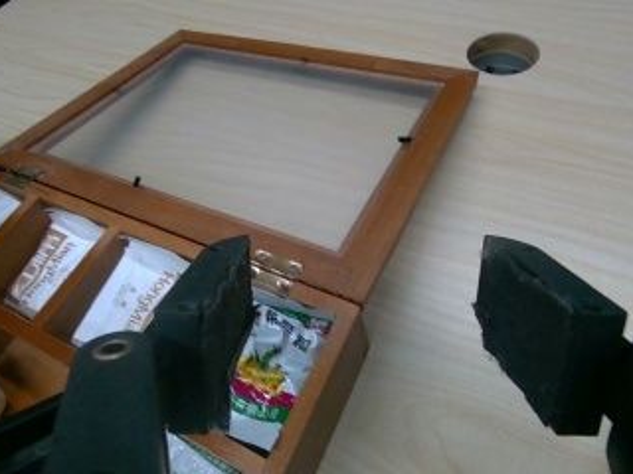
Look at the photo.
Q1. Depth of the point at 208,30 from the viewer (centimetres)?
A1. Approx. 39.0 centimetres

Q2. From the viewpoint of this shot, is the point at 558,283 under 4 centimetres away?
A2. No

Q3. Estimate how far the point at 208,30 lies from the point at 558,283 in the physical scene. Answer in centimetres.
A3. Approx. 39.7 centimetres

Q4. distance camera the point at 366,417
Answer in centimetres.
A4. Approx. 19.4 centimetres

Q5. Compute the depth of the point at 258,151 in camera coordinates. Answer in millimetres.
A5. Approx. 296 millimetres

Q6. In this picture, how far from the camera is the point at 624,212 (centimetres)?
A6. Approx. 22.4 centimetres

